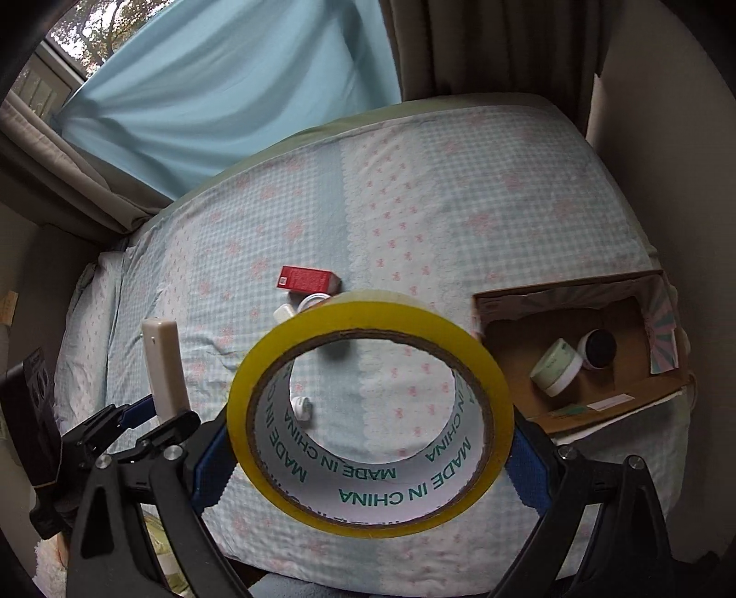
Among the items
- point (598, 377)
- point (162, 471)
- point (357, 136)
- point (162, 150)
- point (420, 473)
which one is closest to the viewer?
point (162, 471)

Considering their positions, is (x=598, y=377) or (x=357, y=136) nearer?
(x=598, y=377)

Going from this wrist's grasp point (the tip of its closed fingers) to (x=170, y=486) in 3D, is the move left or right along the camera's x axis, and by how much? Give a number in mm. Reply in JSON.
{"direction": "left", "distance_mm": 55}

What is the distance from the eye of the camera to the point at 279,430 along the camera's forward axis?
0.344 feet

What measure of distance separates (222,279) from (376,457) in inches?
19.04

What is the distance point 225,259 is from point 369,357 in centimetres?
41.3

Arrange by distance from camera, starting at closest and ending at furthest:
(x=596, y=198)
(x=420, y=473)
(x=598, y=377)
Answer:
(x=420, y=473) → (x=598, y=377) → (x=596, y=198)

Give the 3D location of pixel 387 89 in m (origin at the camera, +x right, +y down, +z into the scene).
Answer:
(0.060, -0.734, 0.706)

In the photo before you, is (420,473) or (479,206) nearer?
(420,473)

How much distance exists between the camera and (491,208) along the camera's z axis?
1.424 ft

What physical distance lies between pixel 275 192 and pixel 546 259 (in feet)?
1.921

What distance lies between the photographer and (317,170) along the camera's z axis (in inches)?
22.75

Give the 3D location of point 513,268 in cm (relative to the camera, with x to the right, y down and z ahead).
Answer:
(22.6, -7.2, 39.9)

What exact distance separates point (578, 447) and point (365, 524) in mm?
382

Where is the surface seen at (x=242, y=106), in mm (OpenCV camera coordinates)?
(-426, -705, 690)

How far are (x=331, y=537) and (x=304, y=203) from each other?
641 millimetres

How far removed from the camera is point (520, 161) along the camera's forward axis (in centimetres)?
43.8

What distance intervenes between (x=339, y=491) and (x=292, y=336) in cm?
7.4

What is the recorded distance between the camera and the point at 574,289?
0.286 meters

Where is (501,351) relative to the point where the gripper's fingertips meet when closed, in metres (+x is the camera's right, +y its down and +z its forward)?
(0.187, 0.016, 0.241)

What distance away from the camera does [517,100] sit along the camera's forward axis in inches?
19.29

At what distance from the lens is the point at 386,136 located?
0.546m

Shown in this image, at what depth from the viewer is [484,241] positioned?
42.3 centimetres

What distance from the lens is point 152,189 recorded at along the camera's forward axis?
0.894m

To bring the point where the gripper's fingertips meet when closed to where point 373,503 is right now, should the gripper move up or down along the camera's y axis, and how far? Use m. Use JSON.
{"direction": "down", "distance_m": 0.041}

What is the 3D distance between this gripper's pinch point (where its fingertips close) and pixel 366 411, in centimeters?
30.2

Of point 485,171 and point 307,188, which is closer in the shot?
point 485,171
